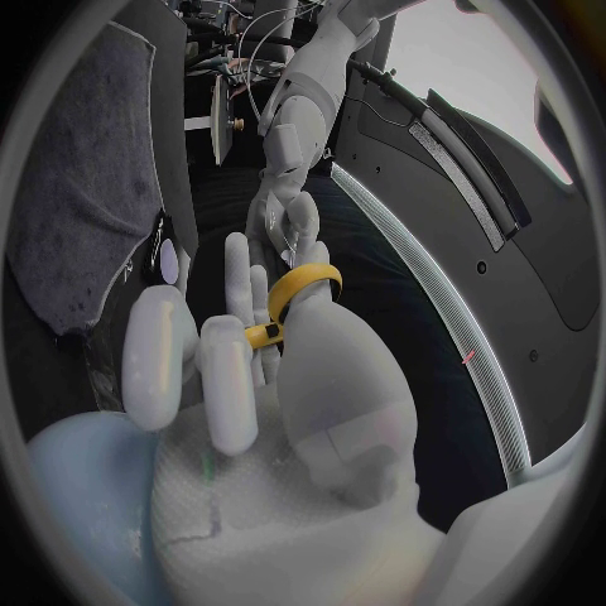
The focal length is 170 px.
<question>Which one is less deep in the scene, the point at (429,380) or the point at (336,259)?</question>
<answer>The nearer one is the point at (429,380).</answer>
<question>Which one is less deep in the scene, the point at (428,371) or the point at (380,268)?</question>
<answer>The nearer one is the point at (428,371).</answer>
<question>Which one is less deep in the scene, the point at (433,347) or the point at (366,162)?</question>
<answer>The nearer one is the point at (433,347).</answer>
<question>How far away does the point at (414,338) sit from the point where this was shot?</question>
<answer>I'd say 1009 millimeters.</answer>
